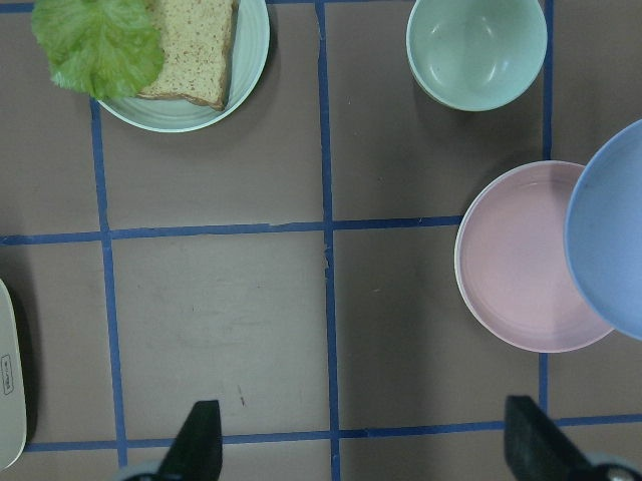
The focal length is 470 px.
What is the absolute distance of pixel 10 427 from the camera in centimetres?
48.4

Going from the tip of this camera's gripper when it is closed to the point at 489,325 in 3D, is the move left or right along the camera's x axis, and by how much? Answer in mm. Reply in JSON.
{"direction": "right", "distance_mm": 162}

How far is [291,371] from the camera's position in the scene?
522 millimetres

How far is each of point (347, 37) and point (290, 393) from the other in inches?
15.48

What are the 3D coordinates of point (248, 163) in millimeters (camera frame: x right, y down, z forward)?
(-81, -84, 499)

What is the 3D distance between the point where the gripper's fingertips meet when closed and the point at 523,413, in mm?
53

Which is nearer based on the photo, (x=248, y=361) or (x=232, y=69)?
(x=232, y=69)

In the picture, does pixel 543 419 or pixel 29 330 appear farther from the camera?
pixel 29 330

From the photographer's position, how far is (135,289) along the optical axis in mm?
508

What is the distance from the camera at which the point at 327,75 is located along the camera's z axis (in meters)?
0.493

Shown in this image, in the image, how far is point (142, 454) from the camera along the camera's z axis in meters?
0.526

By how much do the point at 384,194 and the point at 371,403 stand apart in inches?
9.30

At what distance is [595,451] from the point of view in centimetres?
54.1

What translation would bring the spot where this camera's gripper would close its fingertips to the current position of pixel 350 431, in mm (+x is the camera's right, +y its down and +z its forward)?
(18, 159, 371)

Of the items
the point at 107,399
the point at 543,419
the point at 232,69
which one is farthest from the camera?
the point at 107,399

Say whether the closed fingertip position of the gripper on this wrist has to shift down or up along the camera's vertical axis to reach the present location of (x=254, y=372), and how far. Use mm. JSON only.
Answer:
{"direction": "down", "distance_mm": 88}

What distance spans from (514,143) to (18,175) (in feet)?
1.749

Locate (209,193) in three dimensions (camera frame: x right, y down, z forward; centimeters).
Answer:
(-12.3, -5.2, 50.1)

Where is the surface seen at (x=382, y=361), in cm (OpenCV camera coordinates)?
(6.6, 13.4, 52.4)

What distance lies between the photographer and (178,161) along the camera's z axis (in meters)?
0.497

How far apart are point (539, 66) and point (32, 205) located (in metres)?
0.535

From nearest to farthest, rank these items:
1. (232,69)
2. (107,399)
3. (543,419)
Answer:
1. (543,419)
2. (232,69)
3. (107,399)

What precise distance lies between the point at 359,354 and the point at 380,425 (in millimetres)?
87

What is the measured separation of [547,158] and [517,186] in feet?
0.178

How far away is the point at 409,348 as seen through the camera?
1.718ft

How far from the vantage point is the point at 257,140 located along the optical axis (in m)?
0.498
